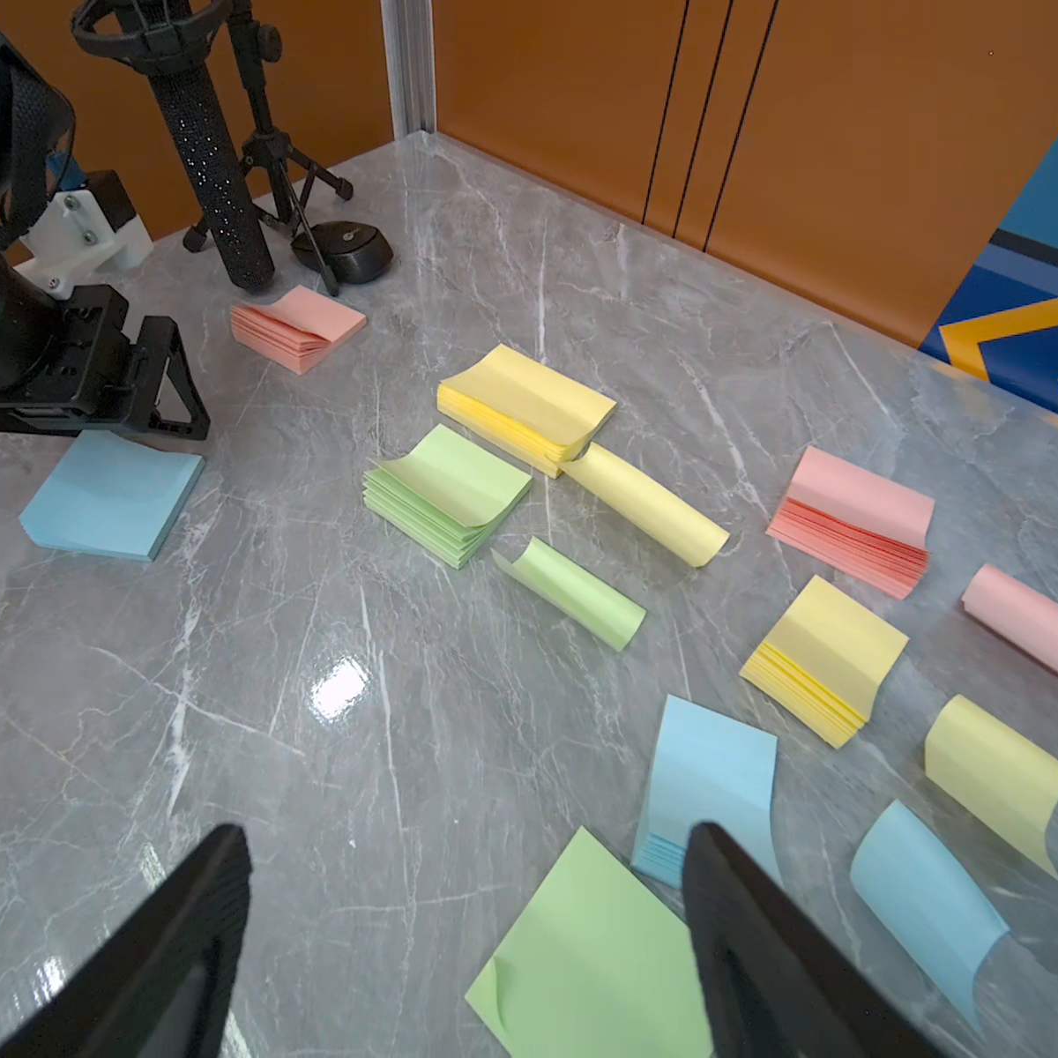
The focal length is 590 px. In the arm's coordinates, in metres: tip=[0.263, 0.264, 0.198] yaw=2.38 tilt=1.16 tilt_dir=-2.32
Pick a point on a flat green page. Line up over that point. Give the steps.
Flat green page: pixel (592, 951)
Where the gripper would land: (479, 966)
Error right in the image ≈ 0.043 m
Error up in the image ≈ 0.005 m
Image right, in the arm's axes = (cos(yaw), sin(yaw)) = (cos(2.38), sin(2.38)) = (-0.724, 0.690)
Image up, in the arm's axes = (-sin(yaw), cos(yaw)) = (-0.690, -0.724)
Move = error right * image right + error up * image up = 0.043 * (-0.724, 0.690) + 0.005 * (-0.690, -0.724) = (-0.035, 0.026) m
Goal = tip + move = (0.263, 0.264) + (-0.035, 0.026) = (0.228, 0.290) m
Length of the move = sqrt((-0.035)^2 + 0.026^2) = 0.044 m
Lined up already (within 0.02 m)? 0.044 >= 0.02, so no
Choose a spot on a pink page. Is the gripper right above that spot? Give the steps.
Pink page: pixel (1049, 632)
Where the gripper would land: (479, 966)
Error right in the image ≈ 0.296 m
Error up in the image ≈ 0.134 m
Image right, in the arm's axes = (cos(yaw), sin(yaw)) = (cos(2.38), sin(2.38)) = (-0.724, 0.690)
Image up, in the arm's axes = (-sin(yaw), cos(yaw)) = (-0.690, -0.724)
Move = error right * image right + error up * image up = 0.296 * (-0.724, 0.690) + 0.134 * (-0.690, -0.724) = (-0.307, 0.107) m
Goal = tip + move = (0.263, 0.264) + (-0.307, 0.107) = (-0.044, 0.371) m
Length of the move = sqrt((-0.307)^2 + 0.107^2) = 0.325 m
Lined up (within 0.02 m)? 0.325 >= 0.02, so no
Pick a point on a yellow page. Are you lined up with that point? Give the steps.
Yellow page: pixel (642, 503)
Where the gripper would land: (479, 966)
Error right in the image ≈ 0.101 m
Error up in the image ≈ 0.219 m
Image right, in the arm's axes = (cos(yaw), sin(yaw)) = (cos(2.38), sin(2.38)) = (-0.724, 0.690)
Image up, in the arm's axes = (-sin(yaw), cos(yaw)) = (-0.690, -0.724)
Move = error right * image right + error up * image up = 0.101 * (-0.724, 0.690) + 0.219 * (-0.690, -0.724) = (-0.224, -0.089) m
Goal = tip + move = (0.263, 0.264) + (-0.224, -0.089) = (0.039, 0.175) m
Length of the move = sqrt((-0.224)^2 + (-0.089)^2) = 0.241 m
Lined up (within 0.02 m)? 0.241 >= 0.02, so no
